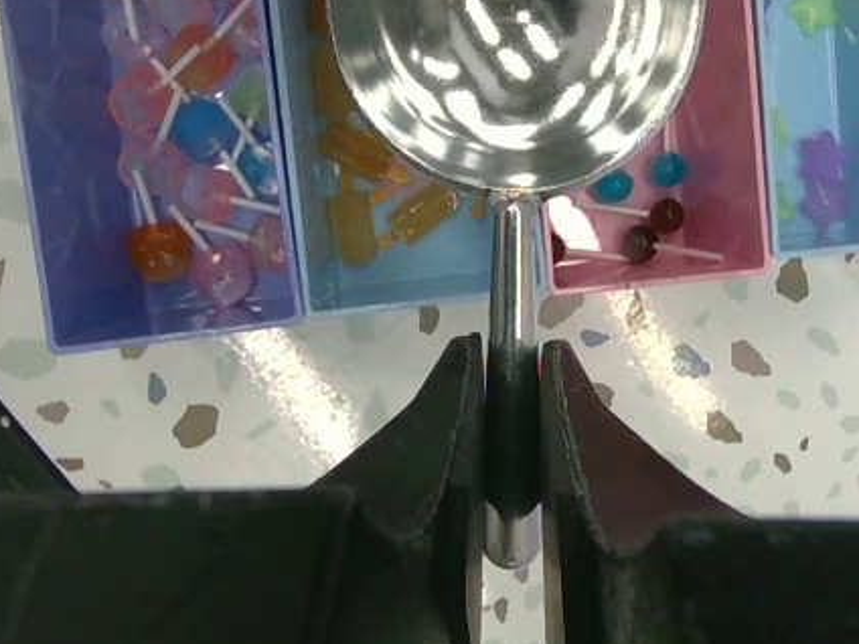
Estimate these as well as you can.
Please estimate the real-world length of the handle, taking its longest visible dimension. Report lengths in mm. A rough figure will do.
61
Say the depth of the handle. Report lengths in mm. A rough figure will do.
125
